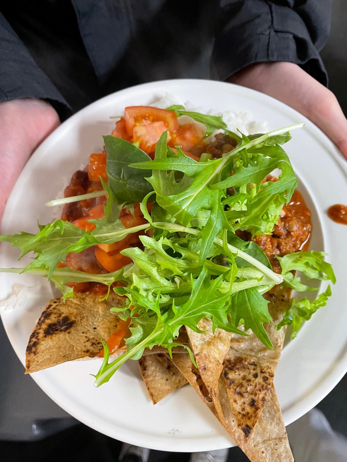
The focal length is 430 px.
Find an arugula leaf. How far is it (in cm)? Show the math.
Location: (175, 320)
Opposite edges: (95, 376), (230, 286)
Apparent span = sqrt((230 - 95)^2 + (376 - 286)^2) = 162 px
Real span ≈ 9.8 cm
Distance = focal length * real span / apparent span = 430 * 9.8 / 162 = 26.0 cm
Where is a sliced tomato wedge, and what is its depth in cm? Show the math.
Location: (150, 116)
Opposite edges: (124, 116), (177, 119)
Apparent span = sqrt((177 - 124)^2 + (119 - 116)^2) = 53 px
Real span ≈ 4.2 cm
Distance = focal length * real span / apparent span = 430 * 4.2 / 53 = 34.1 cm
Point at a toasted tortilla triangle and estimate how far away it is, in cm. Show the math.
Location: (255, 365)
Opposite edges: (238, 426), (278, 286)
Apparent span = sqrt((278 - 238)^2 + (426 - 286)^2) = 146 px
Real span ≈ 10.2 cm
Distance = focal length * real span / apparent span = 430 * 10.2 / 146 = 30.0 cm
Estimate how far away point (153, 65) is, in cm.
46.0
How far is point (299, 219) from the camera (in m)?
0.347
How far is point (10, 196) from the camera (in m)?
0.344
